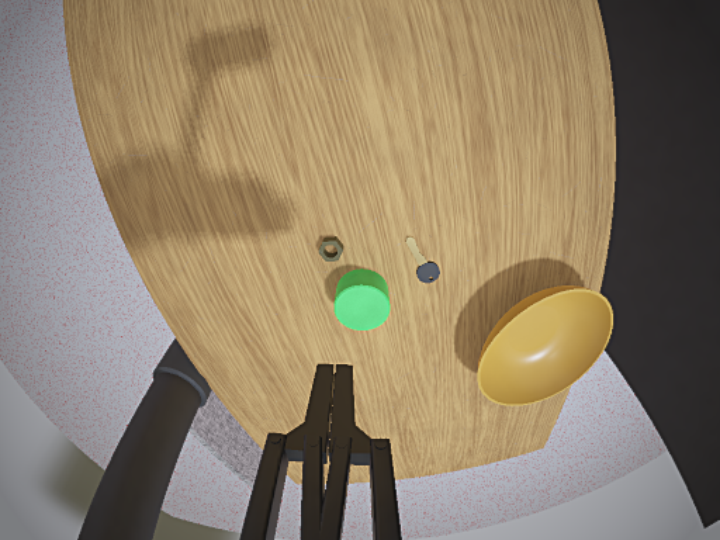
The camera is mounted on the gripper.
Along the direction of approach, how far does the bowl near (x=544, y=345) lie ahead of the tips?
Close to 13.5 cm.
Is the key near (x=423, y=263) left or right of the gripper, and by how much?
Roughly 7.0 cm right for the key near (x=423, y=263).
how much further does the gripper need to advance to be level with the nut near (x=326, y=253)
Approximately 14.0 cm.
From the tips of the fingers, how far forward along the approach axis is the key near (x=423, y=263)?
14.1 cm or so.
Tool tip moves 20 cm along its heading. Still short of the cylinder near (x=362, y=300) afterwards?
No
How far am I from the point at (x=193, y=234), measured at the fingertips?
roughly 21.2 cm
